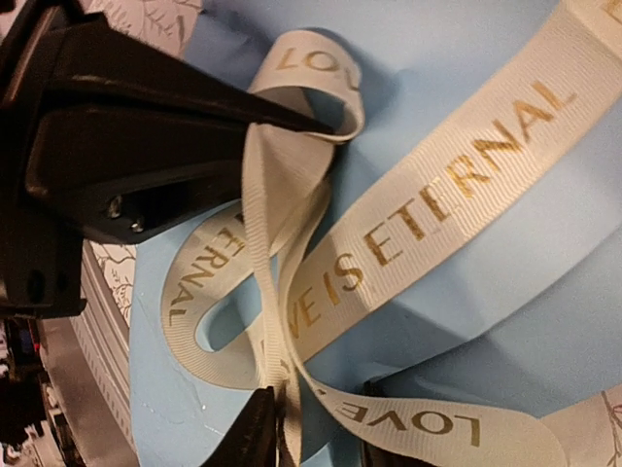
**Question:** Which is at a greater distance from the camera, the surface at 111,251 or the surface at 269,14? Tell me briefly.
**Answer:** The surface at 111,251.

**Question:** Which is at a greater distance from the camera, the surface at 122,161 or the surface at 209,47? Tell me briefly.
**Answer:** The surface at 209,47.

**Question:** Work out how far the surface at 289,68 is from the camera's viewpoint. Answer in a sentence.
**Answer:** It's roughly 7.8 cm from the lens.

**Question:** Say the depth of the surface at 249,217. Tell me briefly.
**Answer:** Maybe 7.8 cm.

**Question:** How distant is the surface at 269,14 from the surface at 209,47? Tell me briefly.
**Answer:** Somewhere around 3.3 cm.

